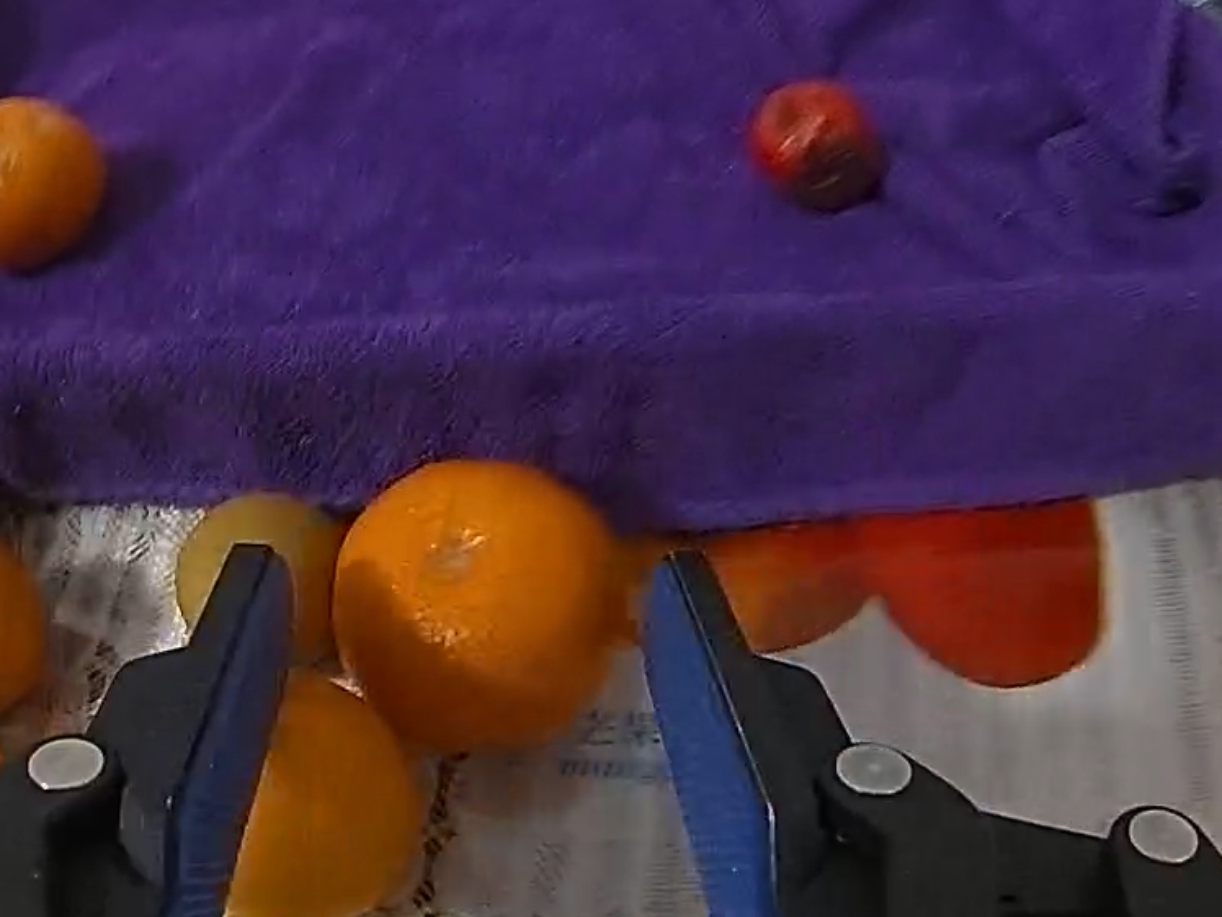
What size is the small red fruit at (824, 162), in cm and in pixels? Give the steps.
True size ≈ 2.6 cm
Edge pixels: (781, 88), (850, 207)
Apparent size = √((850 − 781)² + (207 − 88)²) = 138 px
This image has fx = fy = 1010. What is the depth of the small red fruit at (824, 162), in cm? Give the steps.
Distance from the camera = focal length × true size / apparent size = 1010 × 2.6 / 138 = 19.0 cm
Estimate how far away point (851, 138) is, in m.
0.174
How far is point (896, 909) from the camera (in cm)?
5.9
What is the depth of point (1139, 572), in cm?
12.8
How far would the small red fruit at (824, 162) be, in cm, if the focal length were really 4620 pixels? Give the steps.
Distance from the camera = focal length × true size / apparent size = 4620 × 2.6 / 138 = 87.0 cm
